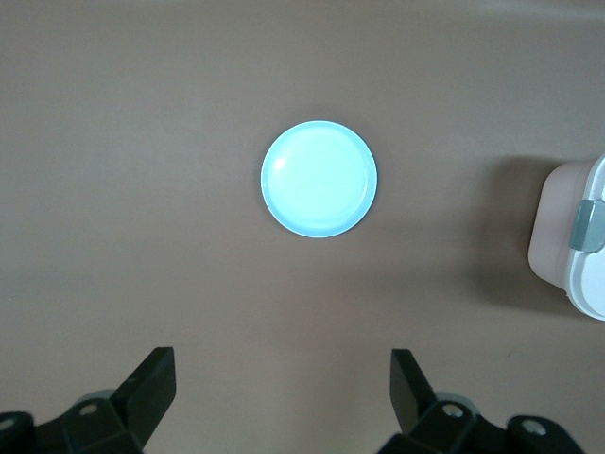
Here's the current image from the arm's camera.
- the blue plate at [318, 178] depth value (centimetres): 59.8
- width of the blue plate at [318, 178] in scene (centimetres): 18.9
